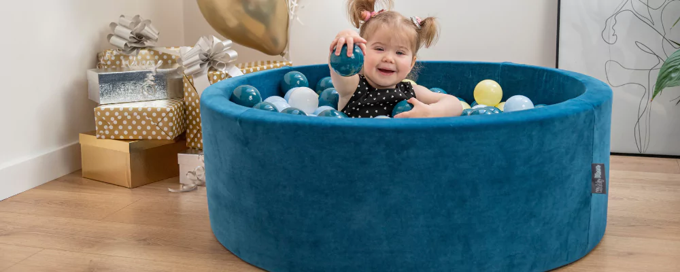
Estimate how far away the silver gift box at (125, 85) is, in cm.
238.1
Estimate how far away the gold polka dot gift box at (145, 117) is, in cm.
225.6
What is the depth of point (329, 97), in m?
2.234
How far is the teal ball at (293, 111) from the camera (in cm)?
175.7
